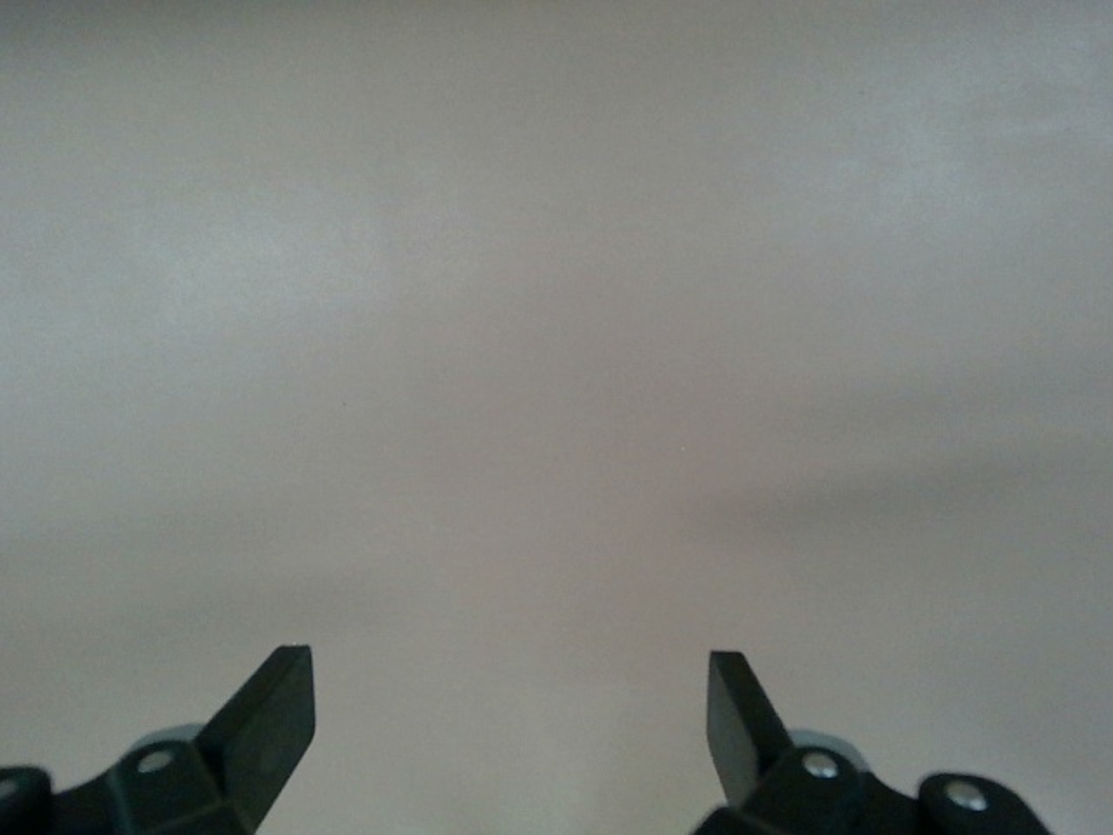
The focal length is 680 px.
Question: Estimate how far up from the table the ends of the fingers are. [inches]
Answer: 15.3 inches

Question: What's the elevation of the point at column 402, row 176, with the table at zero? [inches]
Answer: 0.0 inches

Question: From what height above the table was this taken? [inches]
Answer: 21.2 inches

